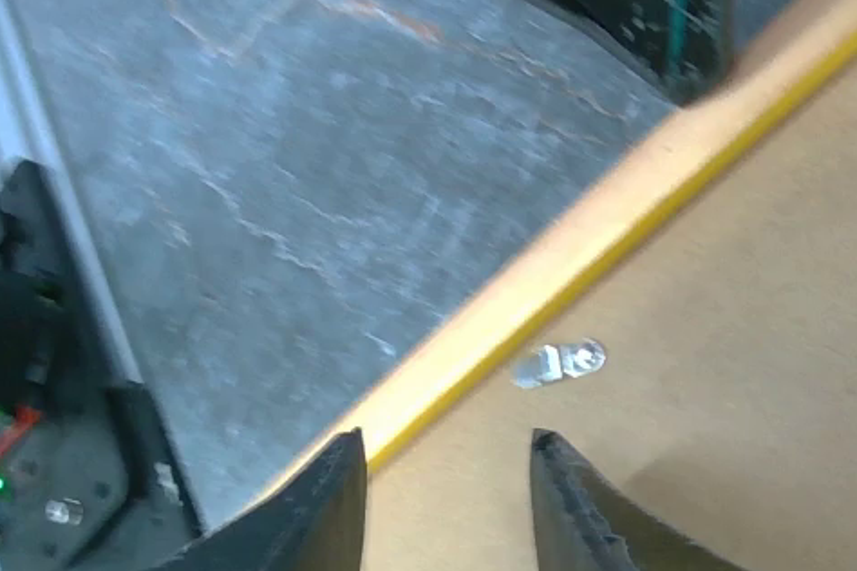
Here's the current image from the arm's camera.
(1) Ignoring left-right and up-down, how far ahead of the fingers along the tool axis is the small metal clip located at (557,362), in millimeters? Write numbers in words.
Solution: Thirty-six millimetres
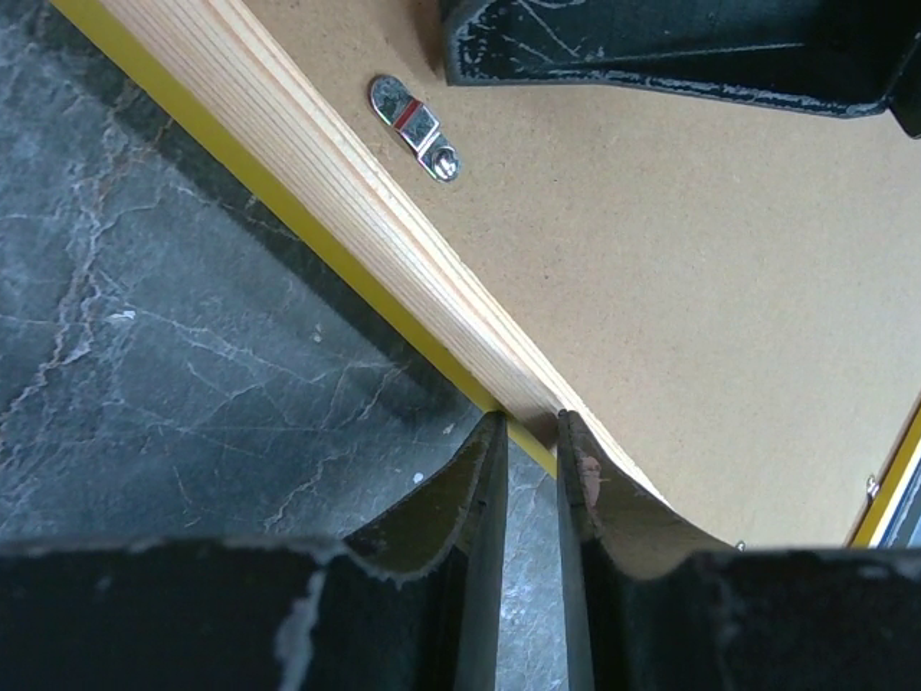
(2) Ignoring left-right and up-down, how far ahead of the fingers along the tool axis is the small metal clip located at (403,111), in millimeters? Write numbers in words.
Solution: Thirty millimetres
